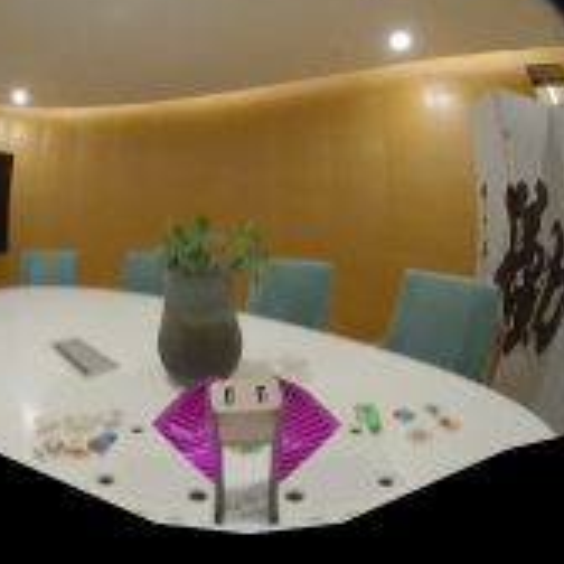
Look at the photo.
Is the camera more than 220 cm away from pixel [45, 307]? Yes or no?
no
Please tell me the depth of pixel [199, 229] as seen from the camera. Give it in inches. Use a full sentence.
Pixel [199, 229] lies at roughly 24.2 in from the camera.
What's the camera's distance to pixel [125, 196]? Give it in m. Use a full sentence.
Pixel [125, 196] appears at a camera distance of 2.884 m.
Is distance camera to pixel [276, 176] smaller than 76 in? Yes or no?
no
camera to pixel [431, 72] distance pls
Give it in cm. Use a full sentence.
Pixel [431, 72] lies at roughly 182.5 cm from the camera.
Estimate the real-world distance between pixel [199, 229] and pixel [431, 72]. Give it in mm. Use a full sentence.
The real-world distance between pixel [199, 229] and pixel [431, 72] is approximately 2624 mm.
